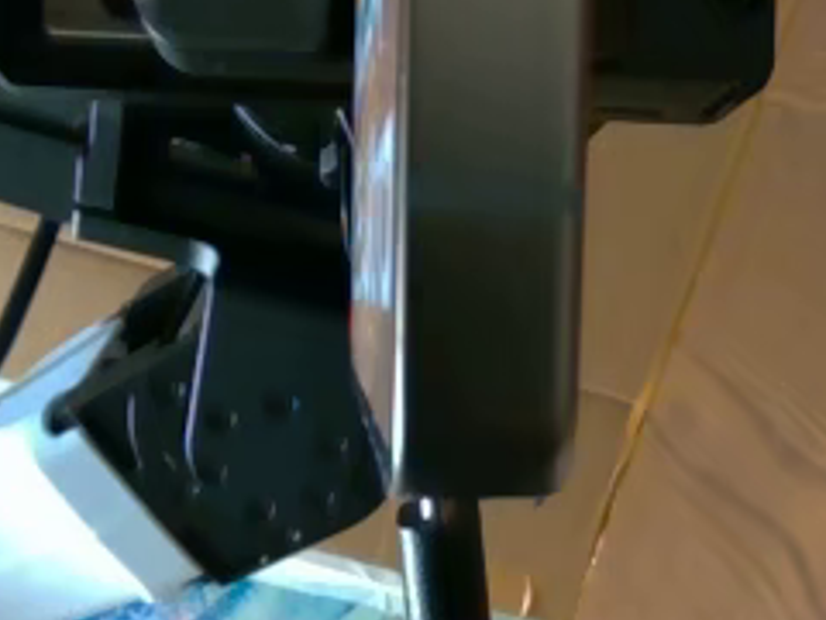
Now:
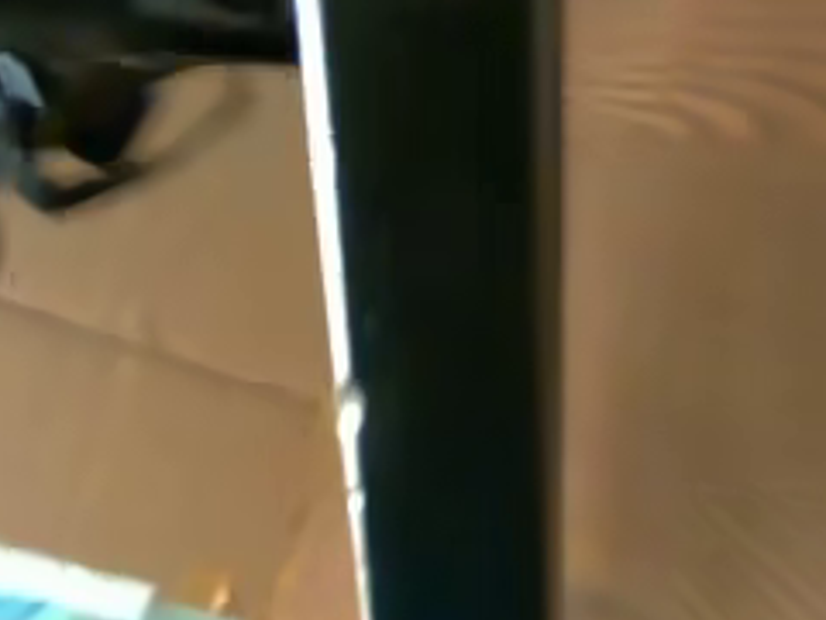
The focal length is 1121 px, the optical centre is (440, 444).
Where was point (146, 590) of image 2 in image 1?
hidden
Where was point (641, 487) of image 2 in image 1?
out of view
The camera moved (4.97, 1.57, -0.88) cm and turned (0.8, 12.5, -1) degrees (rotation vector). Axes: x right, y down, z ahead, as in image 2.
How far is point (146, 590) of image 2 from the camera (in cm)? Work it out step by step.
Match in image 1: hidden, so can't triangulate
Estimated depth ≈ 96.0 cm
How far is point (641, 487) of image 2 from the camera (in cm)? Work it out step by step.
Match in image 1: out of view, so can't triangulate
Estimated depth ≈ 44.0 cm
